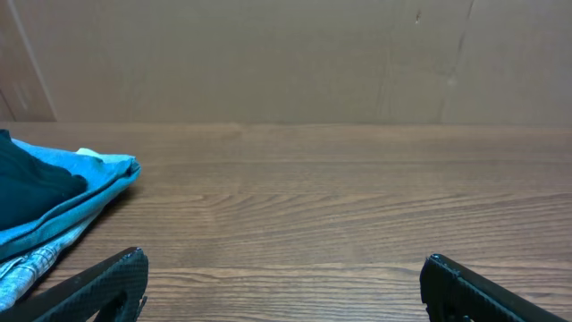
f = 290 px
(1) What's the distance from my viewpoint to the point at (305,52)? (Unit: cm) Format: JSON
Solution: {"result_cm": 56}
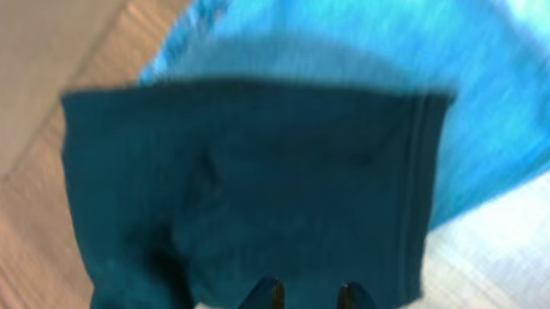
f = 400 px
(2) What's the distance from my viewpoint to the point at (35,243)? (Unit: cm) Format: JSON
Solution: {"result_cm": 45}
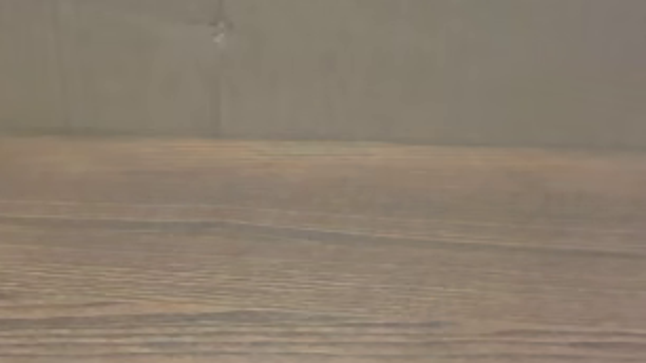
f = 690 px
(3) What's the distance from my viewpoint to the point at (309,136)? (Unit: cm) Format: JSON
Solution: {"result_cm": 64}
